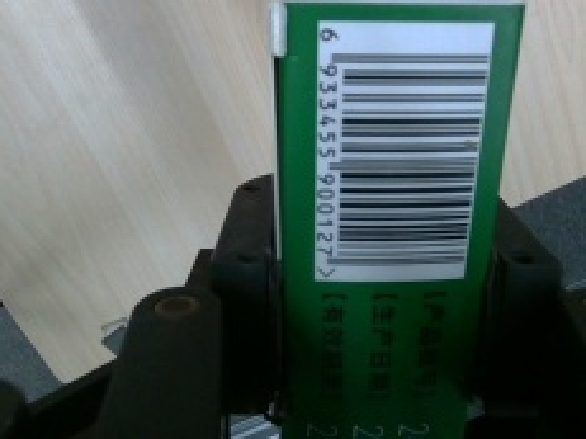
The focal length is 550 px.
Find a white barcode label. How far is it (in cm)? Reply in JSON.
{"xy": [404, 69], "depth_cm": 6.8}
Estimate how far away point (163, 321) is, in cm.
6.9
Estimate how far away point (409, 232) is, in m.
0.075
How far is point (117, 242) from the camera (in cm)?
37.7
